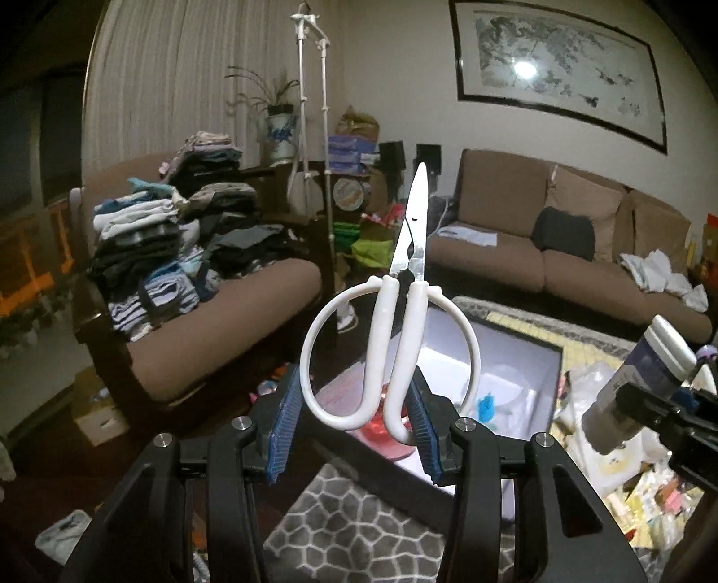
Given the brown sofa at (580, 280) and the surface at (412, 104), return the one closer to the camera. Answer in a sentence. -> Of the surface at (412, 104) and the brown sofa at (580, 280), the one nearer the lens is the brown sofa at (580, 280).
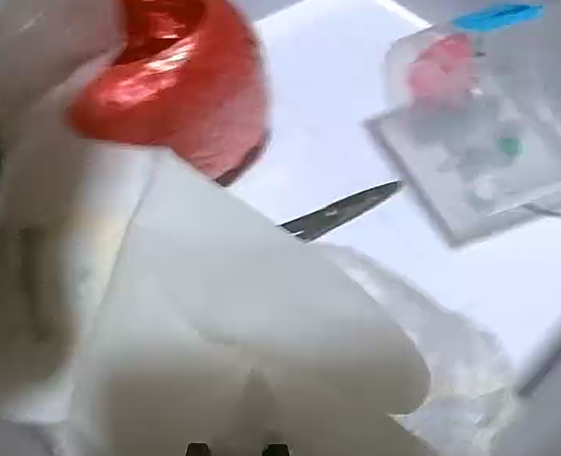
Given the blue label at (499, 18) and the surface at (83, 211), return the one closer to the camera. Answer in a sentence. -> Of the surface at (83, 211) and the blue label at (499, 18), the one nearer the lens is the surface at (83, 211).
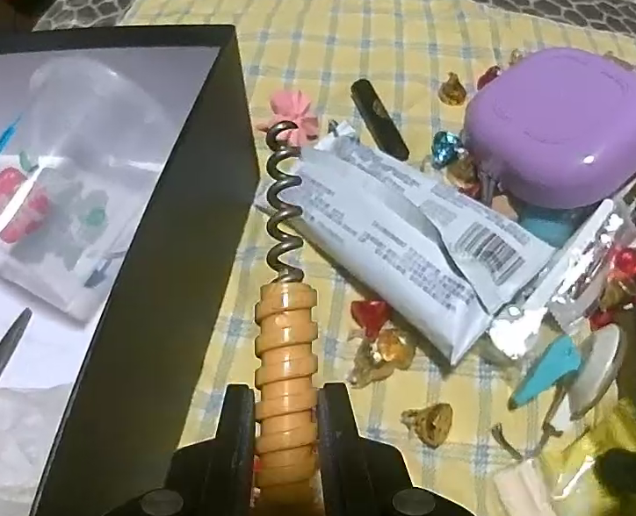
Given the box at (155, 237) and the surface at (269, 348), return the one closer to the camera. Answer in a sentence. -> Of the surface at (269, 348) and the box at (155, 237), the one nearer the lens is the surface at (269, 348).
